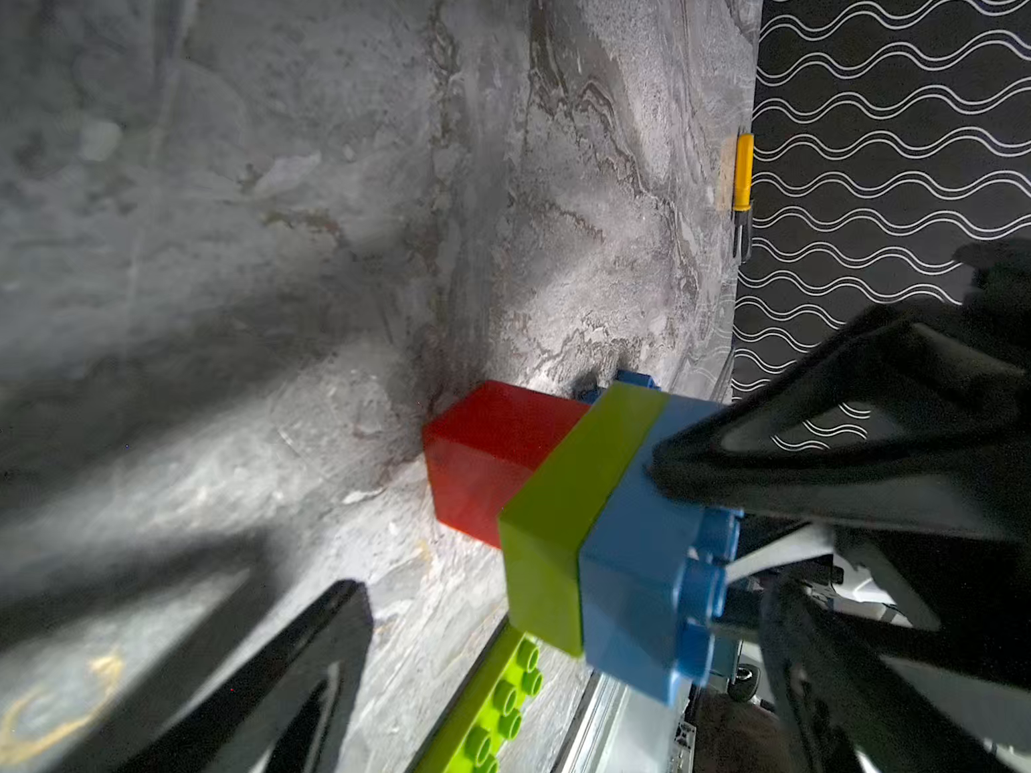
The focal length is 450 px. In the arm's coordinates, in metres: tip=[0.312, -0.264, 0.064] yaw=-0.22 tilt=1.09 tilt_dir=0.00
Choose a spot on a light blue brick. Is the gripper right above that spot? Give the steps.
Light blue brick: at (635, 583)
Where the gripper would land: (567, 606)
Offset right in the picture ≈ 0.002 m
Offset up in the picture ≈ 0.010 m
Picture right, in the arm's axes = (cos(yaw), sin(yaw)) = (cos(-0.22), sin(-0.22)) = (0.976, -0.218)
Picture up, in the arm's axes = (-sin(yaw), cos(yaw)) = (0.218, 0.976)
Move = offset right × picture right + offset up × picture up = 0.002 × (0.976, -0.218) + 0.010 × (0.218, 0.976) = (0.004, 0.009) m
Goal = tip + move = (0.312, -0.264) + (0.004, 0.009) = (0.316, -0.255) m
Distance to move = √(0.004² + 0.009²) = 0.010 m
Lined up (within 0.02 m)? 0.010 < 0.02, so yes
